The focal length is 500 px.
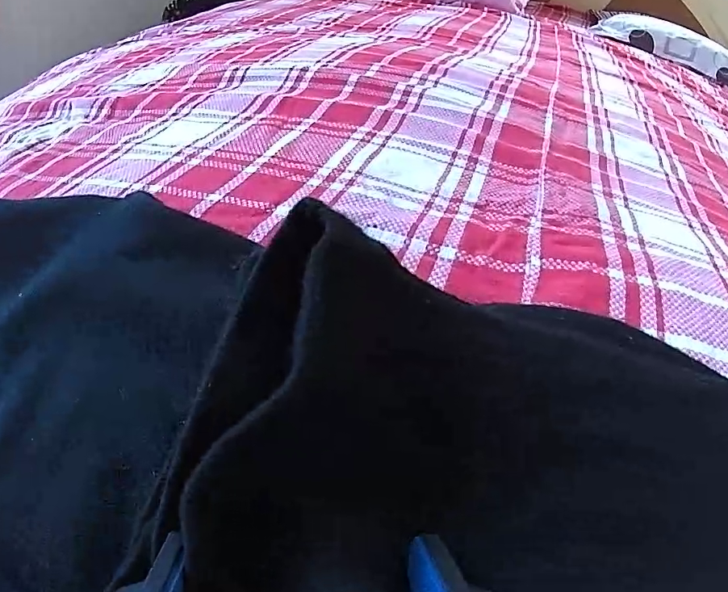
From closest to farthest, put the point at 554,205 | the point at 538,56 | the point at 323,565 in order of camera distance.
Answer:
the point at 323,565, the point at 554,205, the point at 538,56

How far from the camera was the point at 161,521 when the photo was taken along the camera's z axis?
0.10 meters

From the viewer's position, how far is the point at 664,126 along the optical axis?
0.46m

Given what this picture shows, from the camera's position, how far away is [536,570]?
10.1 cm

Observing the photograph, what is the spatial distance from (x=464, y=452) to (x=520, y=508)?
0.068 ft

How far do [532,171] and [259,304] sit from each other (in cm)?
23.9

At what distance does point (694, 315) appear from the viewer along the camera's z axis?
17.8cm

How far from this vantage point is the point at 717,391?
132 millimetres

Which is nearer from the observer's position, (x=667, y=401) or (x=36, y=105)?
(x=667, y=401)

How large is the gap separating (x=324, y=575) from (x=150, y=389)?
0.254 ft

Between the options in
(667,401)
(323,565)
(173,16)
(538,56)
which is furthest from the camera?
(173,16)

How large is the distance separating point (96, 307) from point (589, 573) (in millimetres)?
174

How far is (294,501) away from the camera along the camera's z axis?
0.325 ft

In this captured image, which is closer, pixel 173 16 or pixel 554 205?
pixel 554 205

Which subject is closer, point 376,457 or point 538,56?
point 376,457

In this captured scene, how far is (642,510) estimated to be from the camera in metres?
0.11

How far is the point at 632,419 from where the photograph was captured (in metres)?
0.13

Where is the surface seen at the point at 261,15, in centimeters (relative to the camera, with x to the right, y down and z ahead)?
(-16.3, -53.0, 80.0)

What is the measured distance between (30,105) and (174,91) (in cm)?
18.2

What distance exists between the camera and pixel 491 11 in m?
1.00

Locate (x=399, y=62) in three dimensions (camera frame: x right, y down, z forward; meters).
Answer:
(0.041, -0.236, 0.458)

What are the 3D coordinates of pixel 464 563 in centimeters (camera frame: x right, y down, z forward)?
(2.5, 6.1, 10.3)

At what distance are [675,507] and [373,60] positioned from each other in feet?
1.51
